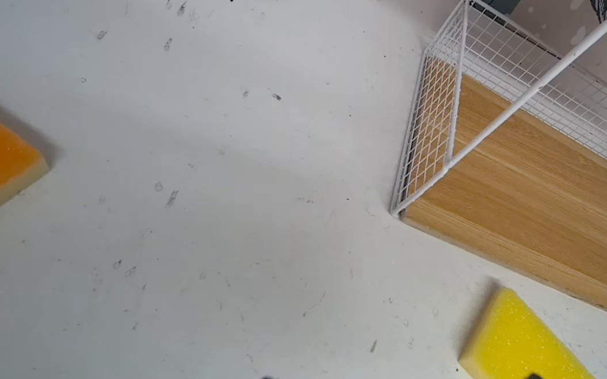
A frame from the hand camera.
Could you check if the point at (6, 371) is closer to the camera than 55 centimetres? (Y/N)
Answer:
Y
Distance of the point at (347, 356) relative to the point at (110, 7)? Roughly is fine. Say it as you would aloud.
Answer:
twenty-nine centimetres
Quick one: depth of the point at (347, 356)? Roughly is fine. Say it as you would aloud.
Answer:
twenty-six centimetres
